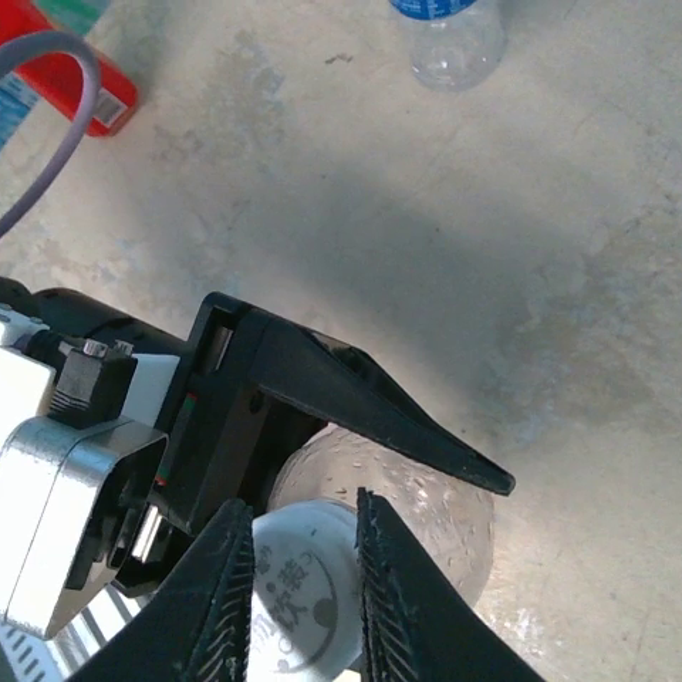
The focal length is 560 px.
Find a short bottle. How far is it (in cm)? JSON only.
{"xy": [456, 36], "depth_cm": 33.0}
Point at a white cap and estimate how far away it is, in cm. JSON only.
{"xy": [307, 628], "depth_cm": 9.1}
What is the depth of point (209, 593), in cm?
6.3
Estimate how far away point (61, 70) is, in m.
0.428
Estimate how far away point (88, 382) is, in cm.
12.0
